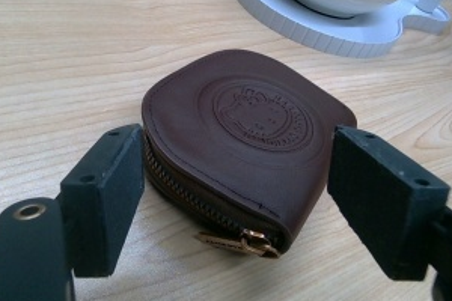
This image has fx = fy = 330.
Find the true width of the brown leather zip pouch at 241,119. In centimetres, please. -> 8.3
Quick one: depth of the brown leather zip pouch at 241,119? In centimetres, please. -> 14.7
